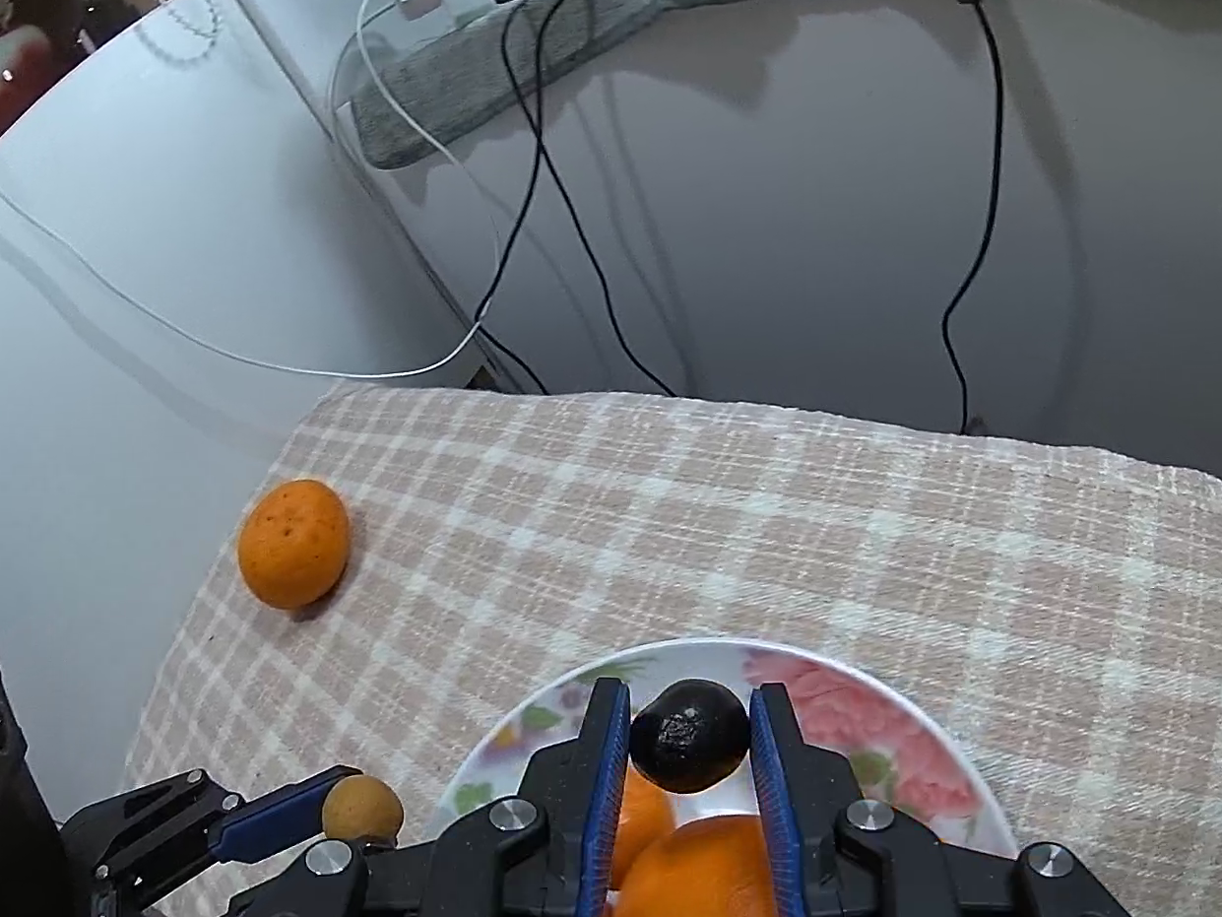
Q: If the arm swaps the places of the small dark round fruit seen at x=690, y=735 and the orange seen at x=291, y=553, which way does the small dark round fruit seen at x=690, y=735 travel in the image, left or right?
A: Left
Q: Would nudging the camera leftward bring the flowered white plate seen at x=904, y=757 closer to the middle of the view?
A: No
Q: Scanned at equal distance, which of the small dark round fruit seen at x=690, y=735 or the orange seen at x=291, y=553 would fill fewer pixels of a time-of-flight sensor's image?
A: The small dark round fruit
Q: If someone wrote a minus sign in front of their answer for the length of the small dark round fruit seen at x=690, y=735 minus the length of the orange seen at x=291, y=553, did they err?
A: No
Q: If the small dark round fruit seen at x=690, y=735 is tapped gently on its left side as the camera sees it, so it shifts a bit, are the orange seen at x=291, y=553 and the small dark round fruit seen at x=690, y=735 further apart or closer together afterwards?
A: Further apart
